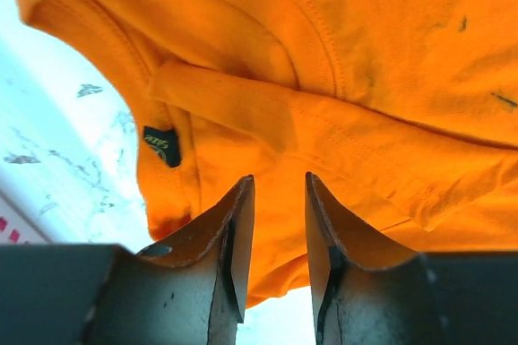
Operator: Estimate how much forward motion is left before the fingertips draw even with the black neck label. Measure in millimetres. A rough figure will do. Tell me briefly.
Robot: 17 millimeters forward.
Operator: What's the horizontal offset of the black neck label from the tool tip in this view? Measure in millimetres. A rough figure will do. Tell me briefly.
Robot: 50 millimeters left, approximately.
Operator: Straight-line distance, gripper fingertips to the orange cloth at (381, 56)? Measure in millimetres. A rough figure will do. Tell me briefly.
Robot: 69 millimeters away.
